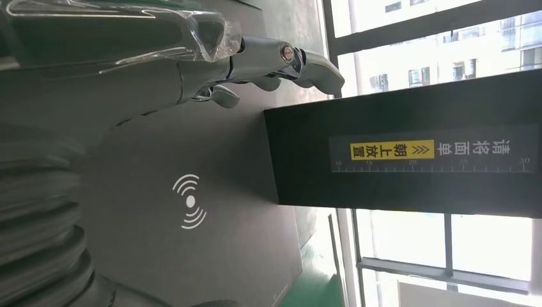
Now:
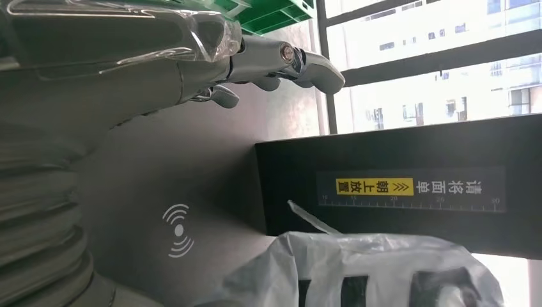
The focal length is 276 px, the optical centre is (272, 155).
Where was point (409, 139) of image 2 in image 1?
[430, 98]
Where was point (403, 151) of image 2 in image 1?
[424, 112]
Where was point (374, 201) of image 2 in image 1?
[391, 165]
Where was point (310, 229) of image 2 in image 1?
[324, 197]
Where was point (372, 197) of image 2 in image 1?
[390, 161]
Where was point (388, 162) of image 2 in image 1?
[407, 124]
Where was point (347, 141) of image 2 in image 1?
[360, 104]
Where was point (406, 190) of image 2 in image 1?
[426, 153]
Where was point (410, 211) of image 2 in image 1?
[429, 175]
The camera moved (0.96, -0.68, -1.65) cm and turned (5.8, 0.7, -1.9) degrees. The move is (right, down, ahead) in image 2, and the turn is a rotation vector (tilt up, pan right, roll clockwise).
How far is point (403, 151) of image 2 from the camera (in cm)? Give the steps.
In image 1: (424, 112)
Lens distortion: small
Without the rotation = (424, 112) rotated by (-5.8, -0.7, 1.9) degrees = (419, 145)
Disparity in x = 419 − 403 = 16 px
Pixels from centre = 419 − 272 = 147 px
Depth = (focal length × move right − pixels from centre × move ahead) / disparity = (276 × 0.96 − 147 × (-1.65)) / 16 = (264.96 − (-242.55)) / 16 = 507.51 / 16 = 31.7 cm
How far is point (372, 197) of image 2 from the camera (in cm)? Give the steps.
In image 1: (390, 161)
Lens distortion: small
Without the rotation = (390, 161) rotated by (-5.8, -0.7, 1.9) degrees = (386, 193)
Disparity in x = 386 − 372 = 14 px
Pixels from centre = 386 − 272 = 114 px
Depth = (focal length × move right − pixels from centre × move ahead) / disparity = (276 × 0.96 − 114 × (-1.65)) / 14 = (264.96 − (-188.1)) / 14 = 453.06 / 14 = 32.4 cm
